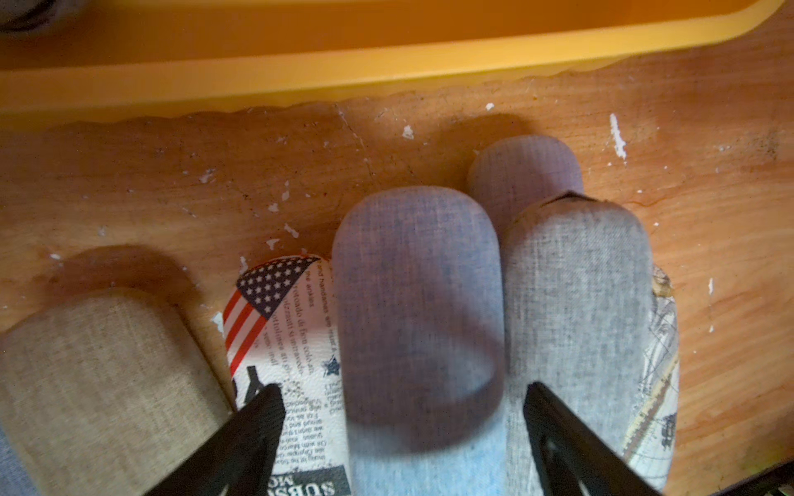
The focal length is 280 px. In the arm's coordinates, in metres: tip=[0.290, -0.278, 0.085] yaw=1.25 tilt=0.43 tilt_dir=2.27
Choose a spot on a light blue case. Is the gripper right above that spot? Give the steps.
Light blue case: pixel (419, 321)
Where the gripper would land: (400, 398)
Gap right in the image ≈ 0.006 m
Gap up in the image ≈ 0.025 m
Image right, in the arm's axes = (cos(yaw), sin(yaw)) = (cos(1.25), sin(1.25)) = (0.315, 0.949)
Image up, in the arm's axes = (-sin(yaw), cos(yaw)) = (-0.949, 0.315)
Move = gap right × image right + gap up × image up = 0.006 × (0.315, 0.949) + 0.025 × (-0.949, 0.315) = (-0.022, 0.014) m
Target = tip + move = (0.290, -0.278) + (-0.022, 0.014) = (0.268, -0.264) m
Length of the move = √((-0.022)² + 0.014²) = 0.026 m
Lined up (within 0.02 m)? 0.026 ≥ 0.02, so no
